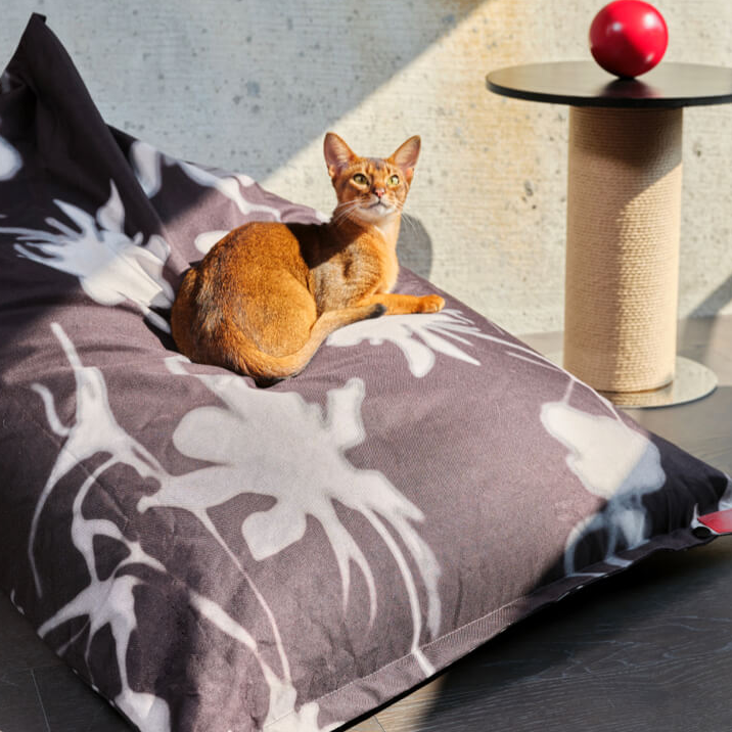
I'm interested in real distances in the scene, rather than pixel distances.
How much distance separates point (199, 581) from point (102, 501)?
0.23m

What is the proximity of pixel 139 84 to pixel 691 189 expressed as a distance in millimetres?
1704

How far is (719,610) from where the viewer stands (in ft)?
6.88

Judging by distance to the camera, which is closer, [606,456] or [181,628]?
[181,628]

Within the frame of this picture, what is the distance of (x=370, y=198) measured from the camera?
7.87 ft

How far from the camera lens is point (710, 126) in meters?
3.71

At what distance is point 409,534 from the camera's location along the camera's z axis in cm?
184

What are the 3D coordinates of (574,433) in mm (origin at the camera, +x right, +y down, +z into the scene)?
(357, 117, 2090)

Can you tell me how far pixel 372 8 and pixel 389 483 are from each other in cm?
187

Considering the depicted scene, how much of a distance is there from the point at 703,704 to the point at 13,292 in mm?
1332

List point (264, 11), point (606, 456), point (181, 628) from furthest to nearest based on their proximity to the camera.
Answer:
point (264, 11), point (606, 456), point (181, 628)

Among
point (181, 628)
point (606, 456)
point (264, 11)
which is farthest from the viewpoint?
point (264, 11)

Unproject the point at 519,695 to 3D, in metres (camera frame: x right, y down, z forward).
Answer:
(0.23, 0.50, 1.86)

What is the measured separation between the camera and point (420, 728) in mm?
1792

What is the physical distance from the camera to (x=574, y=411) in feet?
7.01

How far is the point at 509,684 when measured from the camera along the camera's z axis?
74.4 inches

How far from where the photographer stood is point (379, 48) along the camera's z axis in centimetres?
338

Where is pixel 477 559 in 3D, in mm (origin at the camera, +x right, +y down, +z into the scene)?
(172, 298, 1870)

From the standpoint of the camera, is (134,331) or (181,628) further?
(134,331)

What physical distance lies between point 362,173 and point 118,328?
0.62 metres

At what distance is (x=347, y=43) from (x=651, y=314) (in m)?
1.13

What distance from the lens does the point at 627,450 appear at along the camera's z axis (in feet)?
6.96

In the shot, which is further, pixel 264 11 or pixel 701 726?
pixel 264 11
